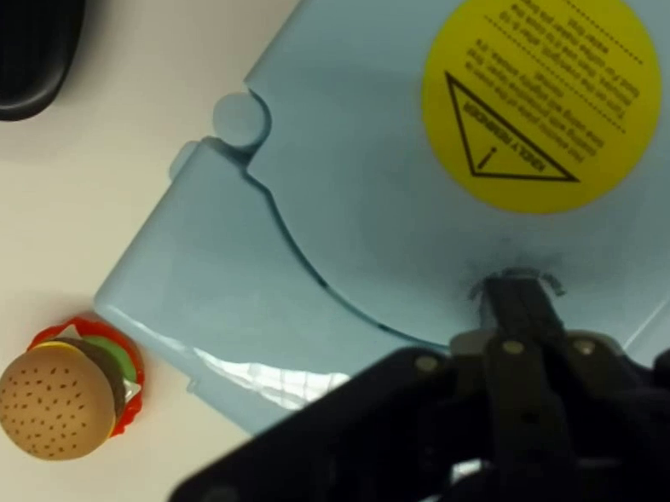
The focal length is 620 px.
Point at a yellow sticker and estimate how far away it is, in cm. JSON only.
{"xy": [540, 96], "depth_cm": 17.4}
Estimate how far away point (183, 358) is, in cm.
18.8
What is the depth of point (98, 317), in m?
0.406
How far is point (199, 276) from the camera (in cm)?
18.4
